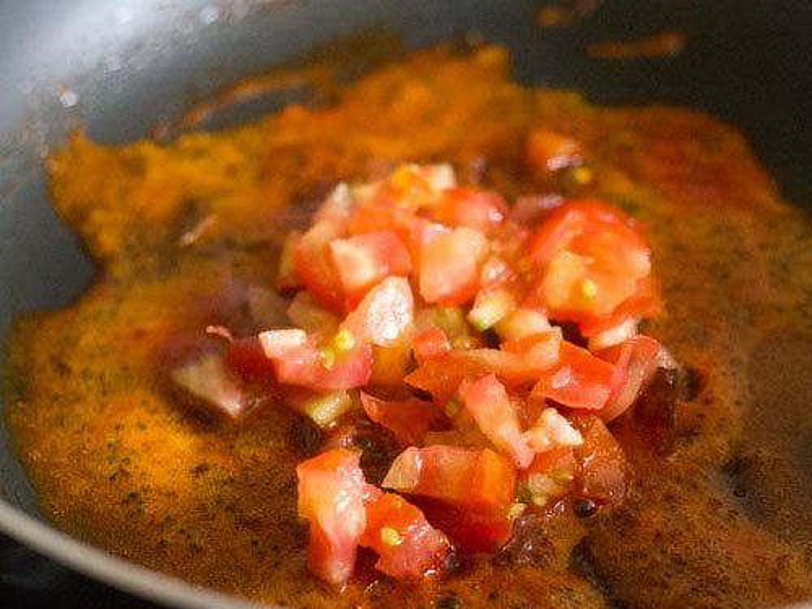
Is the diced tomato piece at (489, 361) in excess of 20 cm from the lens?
yes
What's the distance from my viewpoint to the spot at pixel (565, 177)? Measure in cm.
approx. 40.0 cm
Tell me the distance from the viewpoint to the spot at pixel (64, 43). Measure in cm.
approx. 39.8 cm
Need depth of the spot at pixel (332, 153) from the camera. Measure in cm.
approx. 40.4 cm
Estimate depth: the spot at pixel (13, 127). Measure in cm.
approx. 38.9 cm
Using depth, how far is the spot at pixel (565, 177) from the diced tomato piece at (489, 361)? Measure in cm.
approx. 7.7 cm
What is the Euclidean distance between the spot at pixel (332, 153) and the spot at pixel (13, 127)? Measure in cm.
approx. 6.4 cm
